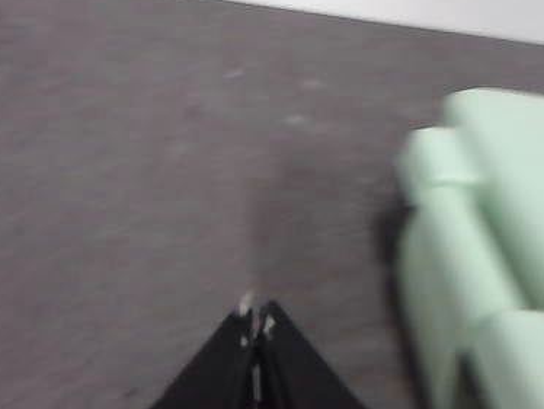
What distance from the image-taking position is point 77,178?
0.380 meters

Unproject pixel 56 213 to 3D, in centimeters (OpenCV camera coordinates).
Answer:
(-11.5, 0.5, 35.0)

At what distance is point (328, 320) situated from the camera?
1.034 feet

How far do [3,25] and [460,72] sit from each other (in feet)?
1.341

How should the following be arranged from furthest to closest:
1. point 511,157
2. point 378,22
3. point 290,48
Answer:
1. point 378,22
2. point 290,48
3. point 511,157

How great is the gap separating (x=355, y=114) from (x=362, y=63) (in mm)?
113

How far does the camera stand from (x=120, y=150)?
0.411m

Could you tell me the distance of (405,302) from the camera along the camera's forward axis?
1.020ft

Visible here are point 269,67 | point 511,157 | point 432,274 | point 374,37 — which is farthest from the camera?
point 374,37

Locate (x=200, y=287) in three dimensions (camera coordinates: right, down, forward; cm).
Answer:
(-3.5, 4.0, 32.1)

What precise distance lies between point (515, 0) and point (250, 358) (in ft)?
2.304

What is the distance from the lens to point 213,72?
53.0cm

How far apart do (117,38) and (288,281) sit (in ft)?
1.055

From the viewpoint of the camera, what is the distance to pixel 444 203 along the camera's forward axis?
0.277 meters

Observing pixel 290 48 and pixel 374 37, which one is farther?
pixel 374 37

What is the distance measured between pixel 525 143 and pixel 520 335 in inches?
4.75

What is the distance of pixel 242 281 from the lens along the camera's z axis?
329 millimetres

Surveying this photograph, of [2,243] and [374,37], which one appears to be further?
[374,37]

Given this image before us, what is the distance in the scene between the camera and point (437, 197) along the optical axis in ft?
0.924

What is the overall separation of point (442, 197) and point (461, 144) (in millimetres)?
40

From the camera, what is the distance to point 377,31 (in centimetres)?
67.9

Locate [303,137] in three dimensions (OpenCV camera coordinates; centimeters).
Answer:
(2.2, -4.7, 46.3)

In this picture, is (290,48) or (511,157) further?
(290,48)
